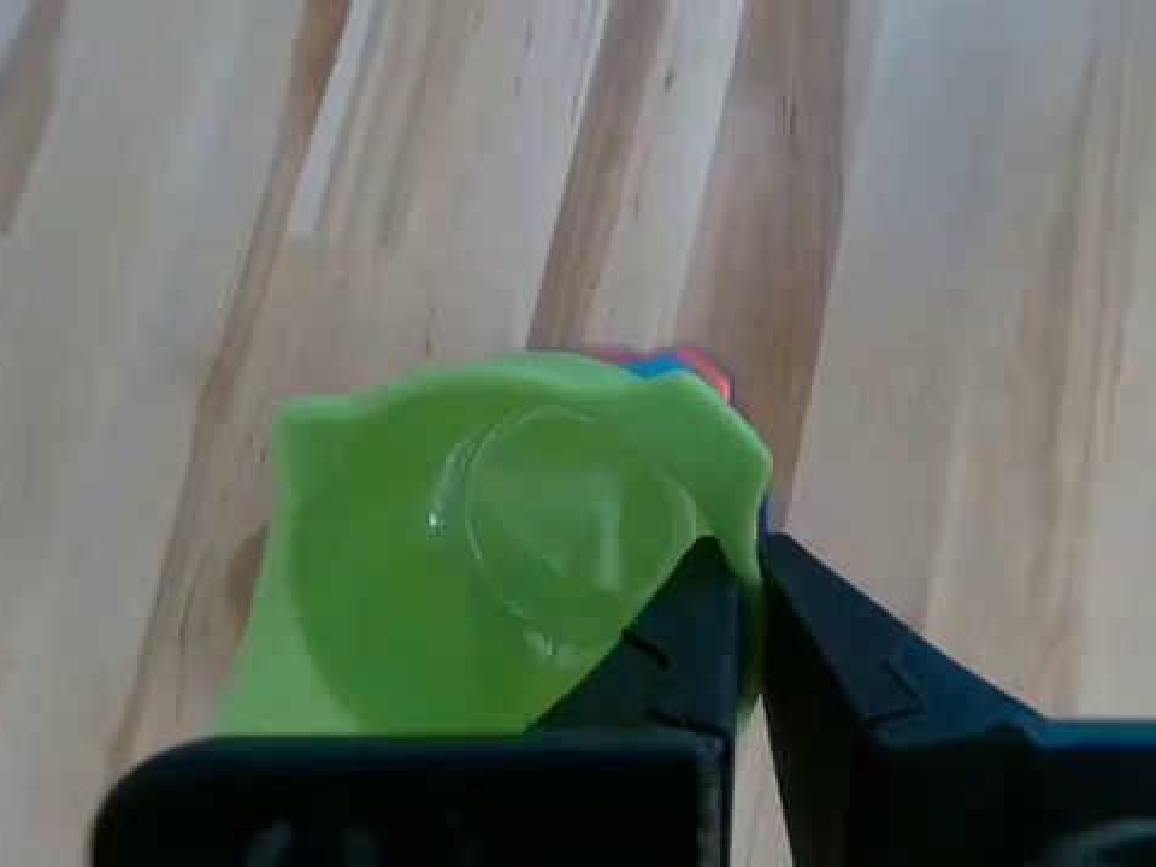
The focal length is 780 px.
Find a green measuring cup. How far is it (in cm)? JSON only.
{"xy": [504, 490], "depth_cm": 12.4}
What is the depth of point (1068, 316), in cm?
23.6
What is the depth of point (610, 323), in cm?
24.5
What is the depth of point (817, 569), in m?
0.09
